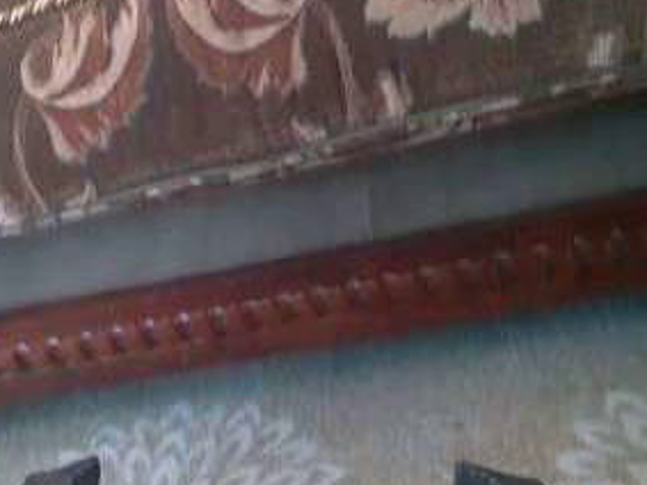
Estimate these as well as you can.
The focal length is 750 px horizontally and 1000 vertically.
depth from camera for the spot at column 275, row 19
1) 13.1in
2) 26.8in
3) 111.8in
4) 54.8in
2
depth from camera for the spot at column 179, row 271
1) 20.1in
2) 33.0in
2
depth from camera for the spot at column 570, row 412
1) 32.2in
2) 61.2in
1
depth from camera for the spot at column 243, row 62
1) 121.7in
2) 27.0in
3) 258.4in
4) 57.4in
2
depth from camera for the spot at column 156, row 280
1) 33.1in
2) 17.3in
1
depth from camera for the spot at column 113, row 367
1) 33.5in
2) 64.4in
1
